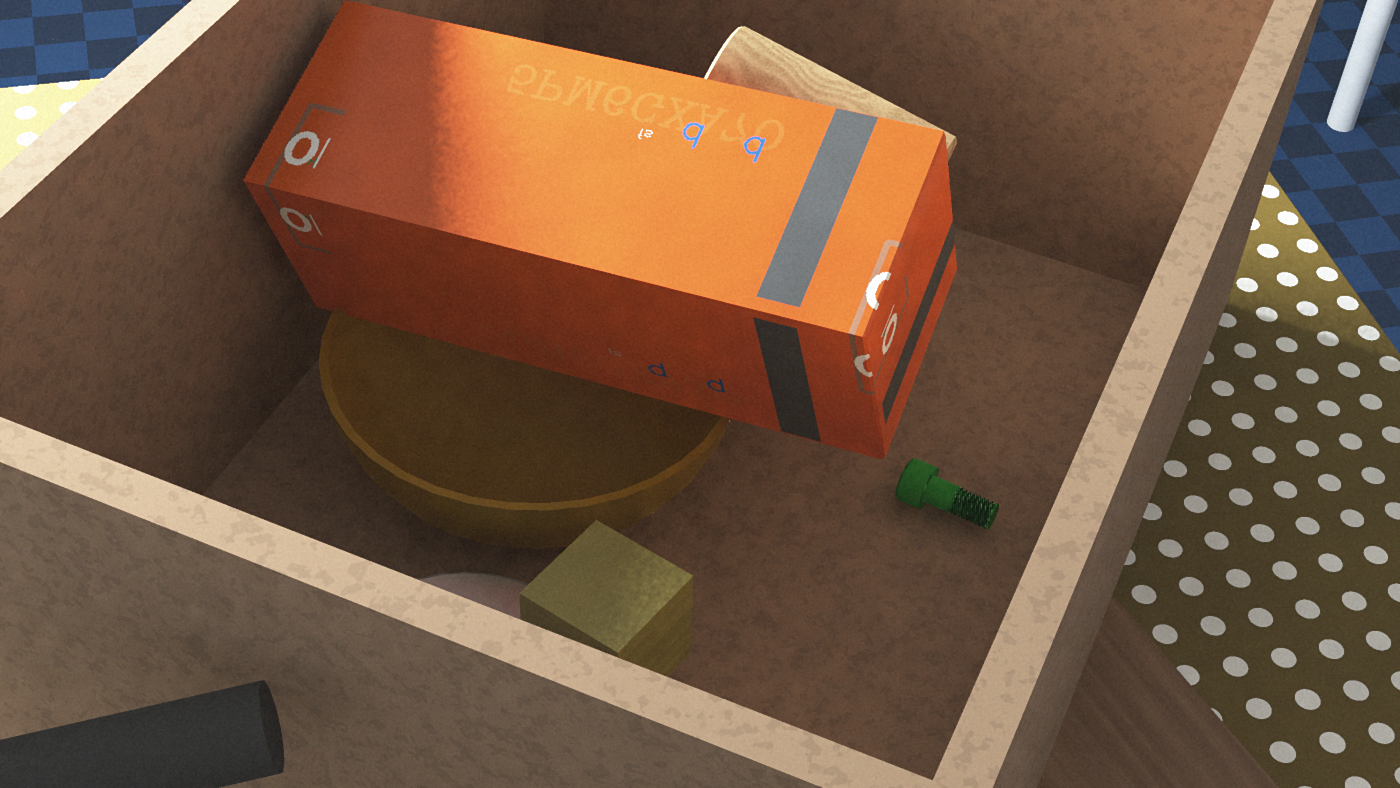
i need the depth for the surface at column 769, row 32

0.812 metres.

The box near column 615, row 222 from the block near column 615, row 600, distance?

0.109 metres.

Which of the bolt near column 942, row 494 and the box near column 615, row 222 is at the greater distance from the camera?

The bolt.

